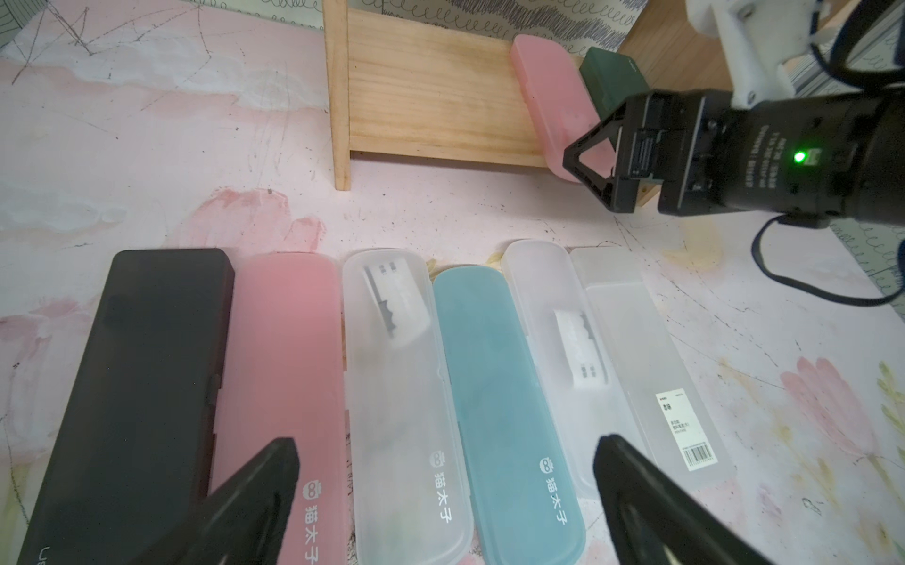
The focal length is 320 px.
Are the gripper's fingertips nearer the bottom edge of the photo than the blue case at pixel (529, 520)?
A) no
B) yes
A)
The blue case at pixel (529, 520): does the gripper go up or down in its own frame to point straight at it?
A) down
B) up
A)
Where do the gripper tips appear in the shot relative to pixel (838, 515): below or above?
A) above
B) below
A)
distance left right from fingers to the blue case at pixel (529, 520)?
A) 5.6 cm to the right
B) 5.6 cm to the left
A)
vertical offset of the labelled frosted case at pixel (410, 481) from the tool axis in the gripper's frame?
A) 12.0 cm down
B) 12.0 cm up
A)
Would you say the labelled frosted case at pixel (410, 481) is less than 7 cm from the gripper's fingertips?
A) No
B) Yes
A)
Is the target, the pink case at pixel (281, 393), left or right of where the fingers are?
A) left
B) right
A)
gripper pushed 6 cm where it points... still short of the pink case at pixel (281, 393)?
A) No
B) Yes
B)
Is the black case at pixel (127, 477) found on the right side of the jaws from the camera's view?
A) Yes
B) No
B)
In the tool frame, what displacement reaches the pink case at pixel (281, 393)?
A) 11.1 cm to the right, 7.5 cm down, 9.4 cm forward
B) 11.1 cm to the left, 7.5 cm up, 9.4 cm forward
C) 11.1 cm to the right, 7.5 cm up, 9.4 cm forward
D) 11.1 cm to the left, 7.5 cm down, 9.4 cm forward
D)
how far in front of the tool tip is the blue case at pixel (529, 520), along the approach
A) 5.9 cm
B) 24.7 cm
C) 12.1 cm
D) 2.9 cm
A)
